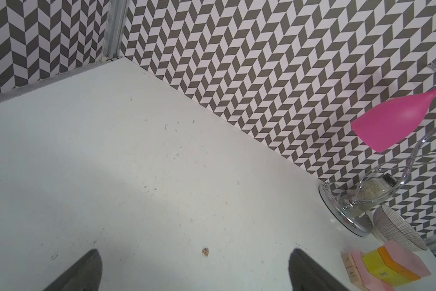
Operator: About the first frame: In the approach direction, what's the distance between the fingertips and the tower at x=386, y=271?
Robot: 13.9 cm.
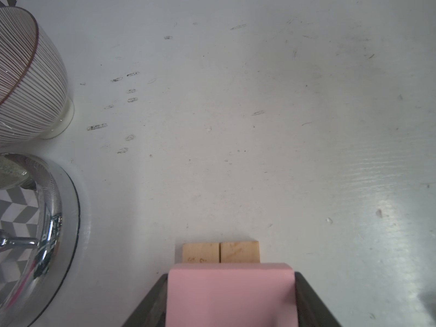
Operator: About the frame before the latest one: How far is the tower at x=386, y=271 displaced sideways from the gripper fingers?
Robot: Right: 33.6 cm.
